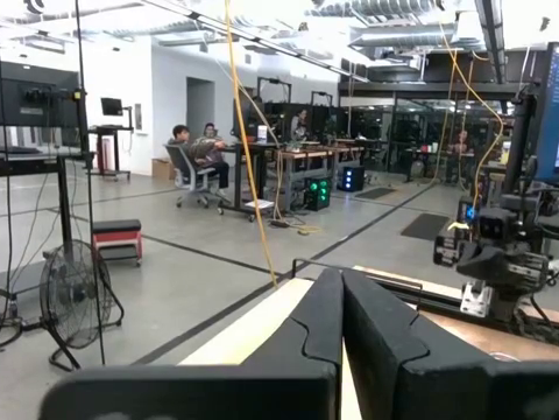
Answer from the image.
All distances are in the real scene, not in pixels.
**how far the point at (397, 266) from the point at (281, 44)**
It's about 3.72 m.

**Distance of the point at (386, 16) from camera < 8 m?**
Yes

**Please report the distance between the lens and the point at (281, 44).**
It's about 5.40 m away.

